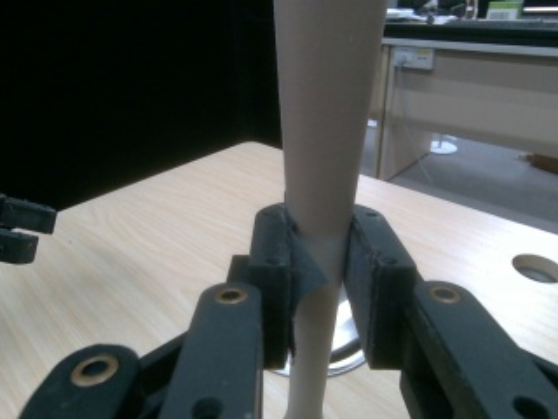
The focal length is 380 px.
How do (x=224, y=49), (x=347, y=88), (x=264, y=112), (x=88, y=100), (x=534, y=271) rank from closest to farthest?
(x=347, y=88)
(x=534, y=271)
(x=88, y=100)
(x=224, y=49)
(x=264, y=112)

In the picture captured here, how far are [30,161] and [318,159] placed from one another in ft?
3.57

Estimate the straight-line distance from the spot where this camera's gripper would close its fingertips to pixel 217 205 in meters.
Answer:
0.45

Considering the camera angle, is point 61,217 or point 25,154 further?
point 25,154

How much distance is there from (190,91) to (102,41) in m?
0.34

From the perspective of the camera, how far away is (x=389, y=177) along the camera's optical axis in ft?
6.57

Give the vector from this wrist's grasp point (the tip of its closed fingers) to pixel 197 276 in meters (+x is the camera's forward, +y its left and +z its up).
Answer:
(0.301, 0.098, -0.067)

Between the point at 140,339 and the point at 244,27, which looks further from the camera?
the point at 244,27

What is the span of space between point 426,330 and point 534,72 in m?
1.62

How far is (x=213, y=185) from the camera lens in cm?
60.1

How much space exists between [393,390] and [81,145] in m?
1.03

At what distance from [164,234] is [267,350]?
0.44 metres

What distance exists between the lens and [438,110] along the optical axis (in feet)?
5.30

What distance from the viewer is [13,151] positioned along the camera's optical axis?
35.90 inches

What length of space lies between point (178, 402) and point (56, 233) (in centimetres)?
53.3

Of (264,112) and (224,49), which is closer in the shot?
(224,49)

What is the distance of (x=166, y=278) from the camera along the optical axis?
1.351 ft

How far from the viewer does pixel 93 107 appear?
1.04 m

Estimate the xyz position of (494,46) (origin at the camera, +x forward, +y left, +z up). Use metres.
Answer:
(1.351, -0.777, 0.589)

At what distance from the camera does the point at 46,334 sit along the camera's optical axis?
13.78 inches

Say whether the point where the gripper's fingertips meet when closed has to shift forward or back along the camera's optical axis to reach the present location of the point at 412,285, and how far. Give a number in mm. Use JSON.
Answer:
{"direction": "back", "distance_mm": 41}

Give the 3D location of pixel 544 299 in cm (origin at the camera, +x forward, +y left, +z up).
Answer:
(35.9, -25.5, -8.6)

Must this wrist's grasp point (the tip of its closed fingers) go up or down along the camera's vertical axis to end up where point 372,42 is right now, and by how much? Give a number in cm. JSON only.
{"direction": "up", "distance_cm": 3.3}

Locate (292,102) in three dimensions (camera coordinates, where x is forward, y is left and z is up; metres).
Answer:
(0.064, -0.002, 0.018)

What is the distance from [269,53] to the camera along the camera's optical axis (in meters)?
1.43

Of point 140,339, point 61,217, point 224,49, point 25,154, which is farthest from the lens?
point 224,49

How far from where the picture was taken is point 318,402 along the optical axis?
131 millimetres
